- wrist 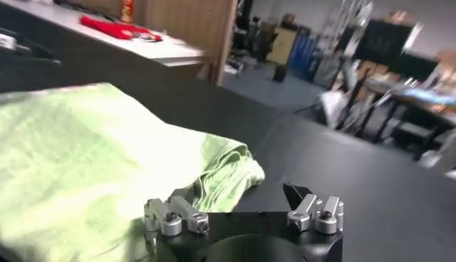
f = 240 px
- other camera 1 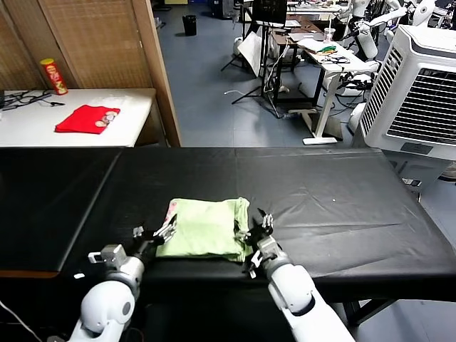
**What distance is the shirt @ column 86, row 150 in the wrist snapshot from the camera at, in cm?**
22.5 centimeters

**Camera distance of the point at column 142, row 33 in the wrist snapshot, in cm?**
95.0 centimeters

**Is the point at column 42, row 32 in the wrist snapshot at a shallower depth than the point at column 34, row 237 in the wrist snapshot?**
no

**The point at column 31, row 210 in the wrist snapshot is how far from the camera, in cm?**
16.4 centimeters

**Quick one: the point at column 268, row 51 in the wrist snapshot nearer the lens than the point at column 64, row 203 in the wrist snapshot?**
no

